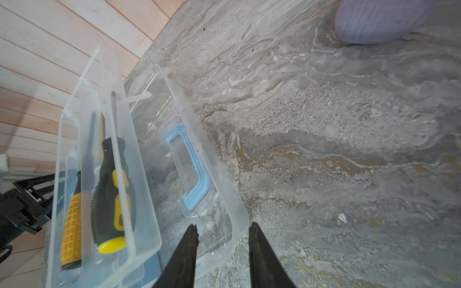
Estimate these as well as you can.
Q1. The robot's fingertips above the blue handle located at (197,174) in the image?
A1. No.

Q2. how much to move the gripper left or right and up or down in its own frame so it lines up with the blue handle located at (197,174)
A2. The in-plane displacement from the gripper axis to the blue handle located at (197,174) amounts to 1.2 inches to the left and 2.3 inches down.

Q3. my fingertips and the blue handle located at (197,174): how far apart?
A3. The blue handle located at (197,174) is 5.6 inches away.

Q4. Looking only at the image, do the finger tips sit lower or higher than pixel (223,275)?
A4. The finger tips are higher in the image.

